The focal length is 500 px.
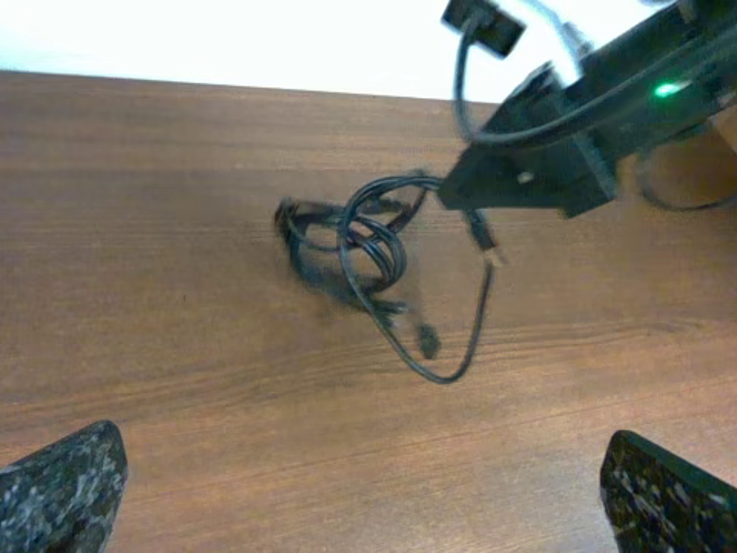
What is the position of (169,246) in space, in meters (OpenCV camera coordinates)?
(-0.198, -0.030, 0.499)

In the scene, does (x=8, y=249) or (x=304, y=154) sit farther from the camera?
(x=304, y=154)

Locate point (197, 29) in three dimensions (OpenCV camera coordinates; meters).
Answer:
(-0.199, -0.287, 0.579)

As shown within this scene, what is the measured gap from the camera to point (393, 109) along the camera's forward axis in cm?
71.8

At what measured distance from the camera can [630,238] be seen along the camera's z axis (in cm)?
71.2

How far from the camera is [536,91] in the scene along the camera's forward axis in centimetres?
25.6

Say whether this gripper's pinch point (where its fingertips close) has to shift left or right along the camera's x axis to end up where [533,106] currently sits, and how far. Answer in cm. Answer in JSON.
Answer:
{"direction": "right", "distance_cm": 8.2}

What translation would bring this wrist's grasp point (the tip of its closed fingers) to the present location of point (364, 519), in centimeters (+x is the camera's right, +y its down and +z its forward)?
(-0.3, 16.9, 31.9)

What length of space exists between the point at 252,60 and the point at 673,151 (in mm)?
743

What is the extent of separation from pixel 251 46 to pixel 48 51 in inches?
8.77

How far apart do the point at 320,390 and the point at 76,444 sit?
1.276 ft

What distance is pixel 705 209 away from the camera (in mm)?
810

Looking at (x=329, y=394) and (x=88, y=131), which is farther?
(x=88, y=131)

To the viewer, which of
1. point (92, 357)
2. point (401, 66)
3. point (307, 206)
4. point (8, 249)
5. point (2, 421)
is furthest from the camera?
point (401, 66)

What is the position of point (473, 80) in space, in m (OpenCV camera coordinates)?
(0.159, -0.297, 0.753)

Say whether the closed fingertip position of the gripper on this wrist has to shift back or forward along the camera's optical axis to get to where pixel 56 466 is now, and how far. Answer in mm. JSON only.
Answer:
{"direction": "back", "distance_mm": 20}

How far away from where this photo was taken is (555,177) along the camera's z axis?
0.26m

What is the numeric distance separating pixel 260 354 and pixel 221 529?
0.487ft

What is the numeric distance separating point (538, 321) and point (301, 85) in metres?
0.44

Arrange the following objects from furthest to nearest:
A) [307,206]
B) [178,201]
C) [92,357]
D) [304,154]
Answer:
[304,154], [307,206], [178,201], [92,357]

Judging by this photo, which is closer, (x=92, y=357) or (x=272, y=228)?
(x=92, y=357)

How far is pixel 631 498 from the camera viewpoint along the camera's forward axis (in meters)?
0.09

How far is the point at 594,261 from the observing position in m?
0.66

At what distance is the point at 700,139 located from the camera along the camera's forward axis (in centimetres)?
94.2

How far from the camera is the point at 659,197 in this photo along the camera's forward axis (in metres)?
0.79

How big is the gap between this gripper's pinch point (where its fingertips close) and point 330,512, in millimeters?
355

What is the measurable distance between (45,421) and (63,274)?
0.14m
